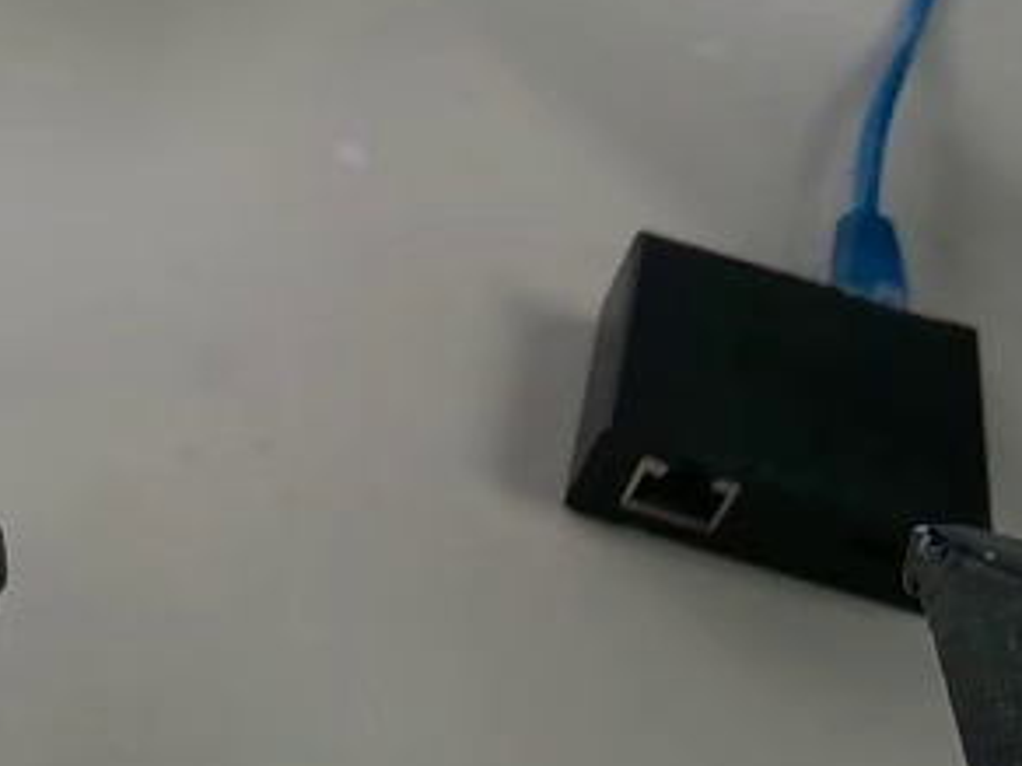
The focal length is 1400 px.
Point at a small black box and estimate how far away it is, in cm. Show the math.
Location: (778, 421)
Endpoints: (593, 366), (986, 482)
Size in pixels = √((986 − 593)² + (482 − 366)²) = 410 px
Actual size ≈ 5.2 cm
Depth = focal length × actual size / size in pixels = 1400 × 5.2 / 410 = 17.8 cm
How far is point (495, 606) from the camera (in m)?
0.166
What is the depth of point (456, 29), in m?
0.248
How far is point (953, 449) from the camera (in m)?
0.180
